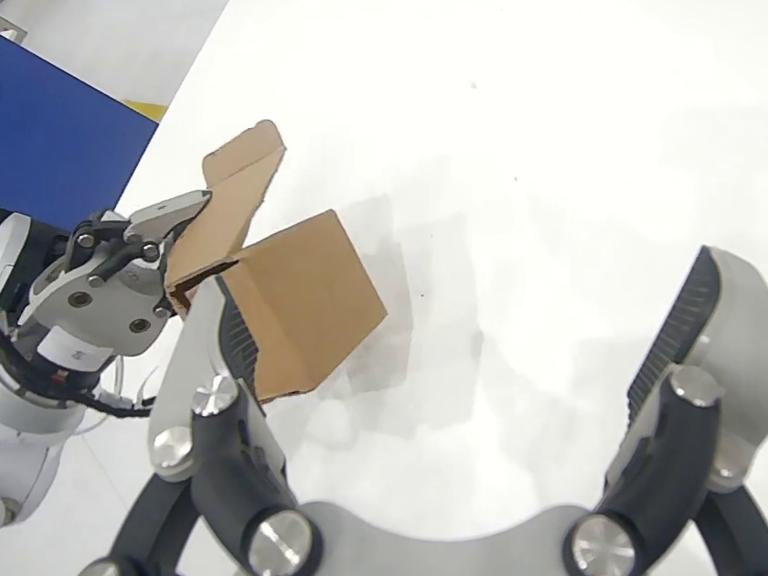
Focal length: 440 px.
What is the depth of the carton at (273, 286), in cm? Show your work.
Real size ~ 13.0 cm
Edges: (211, 197), (332, 371)
Size in pixels = sqrt((332 - 211)**2 + (371 - 197)**2) = 212 px
Depth = focal length * real size / size in pixels = 440 * 13.0 / 212 = 27.0 cm
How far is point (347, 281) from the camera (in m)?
0.280
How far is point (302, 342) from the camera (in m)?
0.241
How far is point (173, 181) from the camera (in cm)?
56.1
